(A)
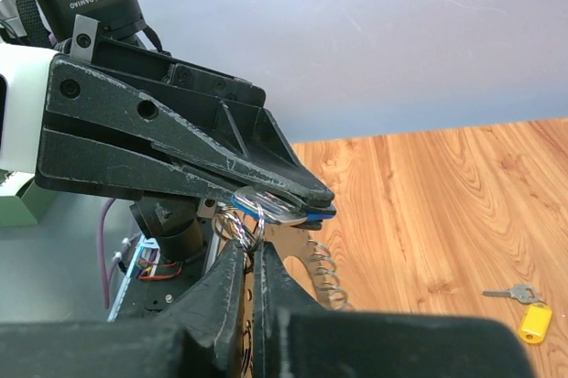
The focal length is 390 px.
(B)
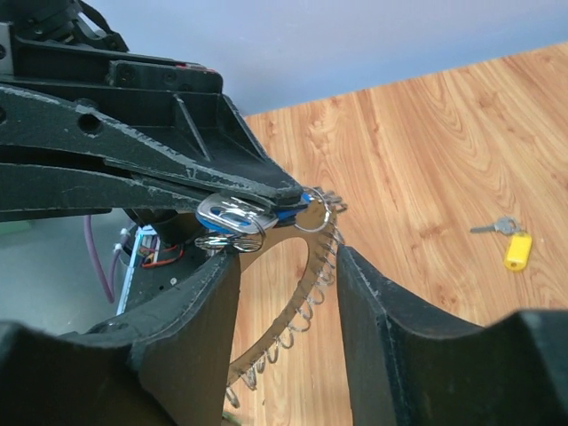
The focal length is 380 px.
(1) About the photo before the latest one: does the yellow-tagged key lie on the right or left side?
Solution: right
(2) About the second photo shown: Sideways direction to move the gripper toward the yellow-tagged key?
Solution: right
